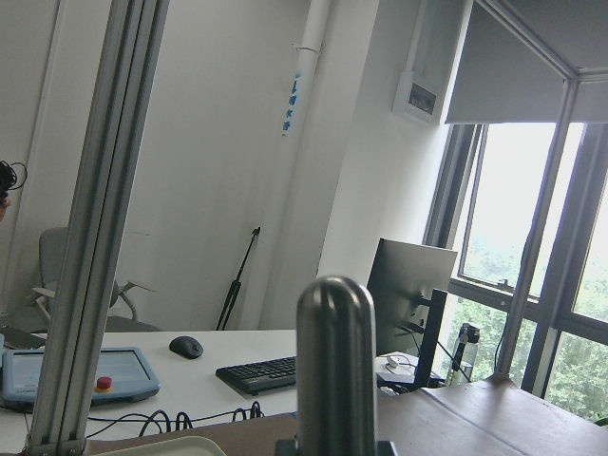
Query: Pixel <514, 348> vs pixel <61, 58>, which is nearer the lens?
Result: pixel <514, 348>
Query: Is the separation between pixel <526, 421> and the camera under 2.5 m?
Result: yes
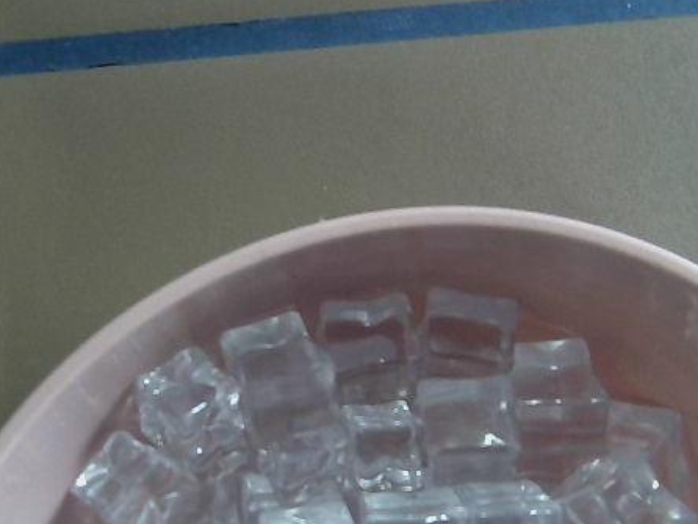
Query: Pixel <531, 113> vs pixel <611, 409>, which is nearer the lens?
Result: pixel <611, 409>
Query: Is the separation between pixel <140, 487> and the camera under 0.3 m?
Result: yes
